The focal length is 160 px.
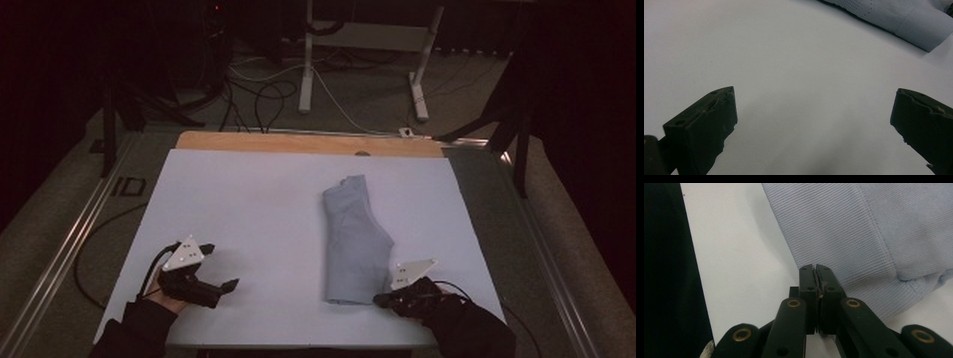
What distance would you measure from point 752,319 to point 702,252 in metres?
0.08

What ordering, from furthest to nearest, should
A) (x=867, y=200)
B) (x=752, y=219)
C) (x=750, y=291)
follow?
(x=752, y=219)
(x=750, y=291)
(x=867, y=200)

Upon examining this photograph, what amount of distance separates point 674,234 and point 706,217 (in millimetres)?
33

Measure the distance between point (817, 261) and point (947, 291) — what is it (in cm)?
9.5

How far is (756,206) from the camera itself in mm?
150

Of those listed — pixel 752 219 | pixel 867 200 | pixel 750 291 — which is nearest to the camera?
pixel 867 200

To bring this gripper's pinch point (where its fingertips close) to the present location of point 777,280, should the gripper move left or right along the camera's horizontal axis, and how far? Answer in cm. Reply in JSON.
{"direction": "left", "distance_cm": 2.5}

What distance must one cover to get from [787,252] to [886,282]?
0.235 ft

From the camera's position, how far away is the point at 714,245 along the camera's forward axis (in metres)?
0.14

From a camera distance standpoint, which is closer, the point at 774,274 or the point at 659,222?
the point at 774,274

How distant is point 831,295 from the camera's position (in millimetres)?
76

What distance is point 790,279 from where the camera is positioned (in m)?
0.12

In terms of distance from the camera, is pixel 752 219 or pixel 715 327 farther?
pixel 752 219

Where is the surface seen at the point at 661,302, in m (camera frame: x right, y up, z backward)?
(-0.111, -0.027, -0.128)

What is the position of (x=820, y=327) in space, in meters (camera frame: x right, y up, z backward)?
(0.012, -0.030, -0.083)

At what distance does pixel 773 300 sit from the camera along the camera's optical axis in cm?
11.8

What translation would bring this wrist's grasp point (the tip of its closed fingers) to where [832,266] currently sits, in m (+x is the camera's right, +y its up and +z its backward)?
(0.016, 0.009, -0.001)

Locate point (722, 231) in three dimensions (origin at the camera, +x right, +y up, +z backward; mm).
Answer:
(-69, 35, -143)

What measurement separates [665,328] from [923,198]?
217 millimetres

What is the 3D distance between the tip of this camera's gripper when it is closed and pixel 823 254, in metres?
0.02

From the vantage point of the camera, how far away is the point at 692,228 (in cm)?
14.8

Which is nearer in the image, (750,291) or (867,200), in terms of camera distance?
(867,200)

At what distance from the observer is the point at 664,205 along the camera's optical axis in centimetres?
16.2

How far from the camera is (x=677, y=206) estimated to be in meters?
0.16

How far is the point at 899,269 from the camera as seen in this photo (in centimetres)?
9.8

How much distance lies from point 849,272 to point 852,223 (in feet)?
0.11

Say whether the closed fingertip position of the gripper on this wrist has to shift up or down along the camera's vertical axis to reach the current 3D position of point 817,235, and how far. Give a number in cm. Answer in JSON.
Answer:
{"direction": "up", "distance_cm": 3.1}
